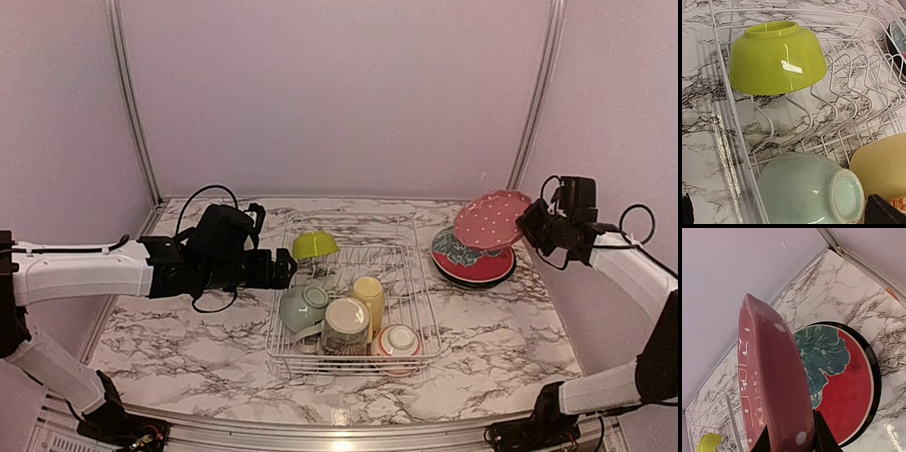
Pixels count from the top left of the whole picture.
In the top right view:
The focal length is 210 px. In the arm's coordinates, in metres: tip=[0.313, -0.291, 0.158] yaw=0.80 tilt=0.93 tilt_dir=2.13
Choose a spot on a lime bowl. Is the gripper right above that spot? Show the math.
Lime bowl: at (777, 58)
Spot straight below the gripper: (739, 202)
Error right in the image ~ 0.013 m
Error up in the image ~ 0.124 m
Image right, in the arm's axes = (cos(yaw), sin(yaw)) = (cos(0.80), sin(0.80)) = (0.697, 0.717)
Image up, in the arm's axes = (-sin(yaw), cos(yaw)) = (-0.717, 0.697)
Move = error right * image right + error up * image up = 0.013 * (0.697, 0.717) + 0.124 * (-0.717, 0.697) = (-0.080, 0.096) m
Target = tip + move = (0.313, -0.291) + (-0.080, 0.096) = (0.233, -0.195) m
Distance to move = sqrt((-0.080)**2 + 0.096**2) = 0.125 m
Lined up (within 0.02 m)? 0.125 >= 0.02, so no
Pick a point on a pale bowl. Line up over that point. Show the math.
Pale bowl: at (812, 197)
Spot straight below the gripper: (739, 202)
Error right in the image ~ 0.045 m
Error up in the image ~ 0.006 m
Image right, in the arm's axes = (cos(yaw), sin(yaw)) = (cos(0.80), sin(0.80)) = (0.697, 0.717)
Image up, in the arm's axes = (-sin(yaw), cos(yaw)) = (-0.717, 0.697)
Move = error right * image right + error up * image up = 0.045 * (0.697, 0.717) + 0.006 * (-0.717, 0.697) = (0.027, 0.036) m
Target = tip + move = (0.313, -0.291) + (0.027, 0.036) = (0.340, -0.255) m
Distance to move = sqrt(0.027**2 + 0.036**2) = 0.045 m
Already lined up (within 0.02 m)? 0.045 >= 0.02, so no
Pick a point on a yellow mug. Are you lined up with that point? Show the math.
Yellow mug: at (899, 163)
Spot straight below the gripper: (739, 202)
Error right in the image ~ 0.143 m
Error up in the image ~ 0.030 m
Image right, in the arm's axes = (cos(yaw), sin(yaw)) = (cos(0.80), sin(0.80)) = (0.697, 0.717)
Image up, in the arm's axes = (-sin(yaw), cos(yaw)) = (-0.717, 0.697)
Move = error right * image right + error up * image up = 0.143 * (0.697, 0.717) + 0.030 * (-0.717, 0.697) = (0.078, 0.123) m
Target = tip + move = (0.313, -0.291) + (0.078, 0.123) = (0.391, -0.168) m
Distance to move = sqrt(0.078**2 + 0.123**2) = 0.146 m
Lined up (within 0.02 m)? 0.146 >= 0.02, so no
